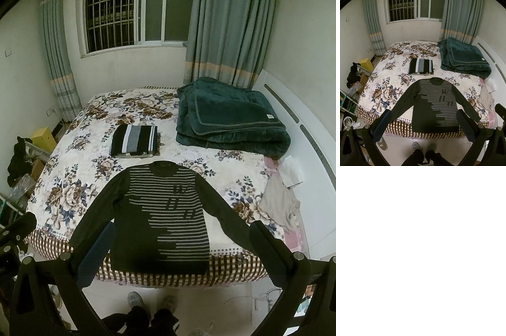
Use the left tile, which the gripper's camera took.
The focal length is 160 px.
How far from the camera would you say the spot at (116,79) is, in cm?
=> 166
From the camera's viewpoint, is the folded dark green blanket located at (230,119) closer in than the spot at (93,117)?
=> yes
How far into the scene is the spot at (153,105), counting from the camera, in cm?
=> 121
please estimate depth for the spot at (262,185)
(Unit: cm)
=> 78
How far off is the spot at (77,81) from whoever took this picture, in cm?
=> 167
